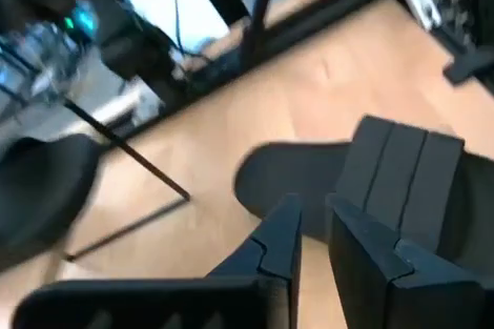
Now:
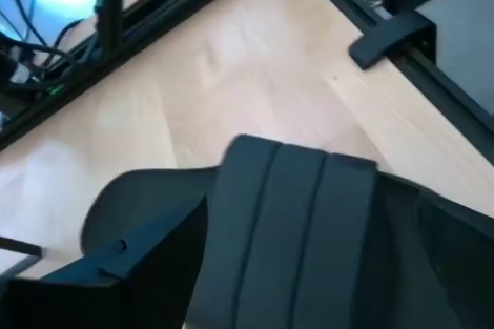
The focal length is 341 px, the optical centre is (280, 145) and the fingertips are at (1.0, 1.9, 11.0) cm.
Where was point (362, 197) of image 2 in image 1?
[451, 159]
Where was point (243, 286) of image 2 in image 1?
[364, 217]
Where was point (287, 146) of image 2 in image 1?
[399, 125]
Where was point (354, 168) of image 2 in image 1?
[447, 141]
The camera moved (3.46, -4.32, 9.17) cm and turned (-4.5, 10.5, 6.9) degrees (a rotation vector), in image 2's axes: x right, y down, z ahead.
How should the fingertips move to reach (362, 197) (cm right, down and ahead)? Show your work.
In image 1: (451, 159)
Lens distortion: small
Without the rotation = (451, 159) rotated by (4.5, -10.5, -6.9) degrees = (378, 116)
Disparity in y = 116 - 197 = -81 px
Pixels from centre = 116 - 145 = -29 px
Depth = (focal length * move down - pixels from centre * move ahead) / disparity = (341 * (-4.32) - (-29) * 9.17) / (-81) = (-1473.12 - (-265.93)) / (-81) = -1207.19 / (-81) = 14.9 cm
Right of the camera = (x - centre x) * depth / focal length = (362 - 280) * 14.9 / 341 = 3.6 cm
Down from the camera = (y - centre y) * depth / focal length = (197 - 145) * 14.9 / 341 = 2.3 cm
From the fingertips = (right, down, depth) - fingertips = (3.6, 2.3, 14.9) - (1.0, 1.9, 11.0) = (2.6, 0.4, 3.9) cm
Would closing now pinch that exact spot? no
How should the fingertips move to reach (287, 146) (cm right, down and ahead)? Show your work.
In image 1: (399, 125)
Lens distortion: small
Without the rotation = (399, 125) rotated by (4.5, -10.5, -6.9) degrees = (329, 89)
Disparity in y = 89 - 146 = -57 px
Pixels from centre = 89 - 145 = -56 px
Depth = (focal length * move down - pixels from centre * move ahead) / disparity = (341 * (-4.32) - (-56) * 9.17) / (-57) = (-1473.12 - (-513.52)) / (-57) = -959.6 / (-57) = 16.8 cm
Right of the camera = (x - centre x) * depth / focal length = (287 - 280) * 16.8 / 341 = 0.3 cm
Down from the camera = (y - centre y) * depth / focal length = (146 - 145) * 16.8 / 341 = 0.0 cm
From the fingertips = (right, down, depth) - fingertips = (0.3, 0.0, 16.8) - (1.0, 1.9, 11.0) = (-0.7, -1.9, 5.8) cm
Would closing now pinch that exact spot? no
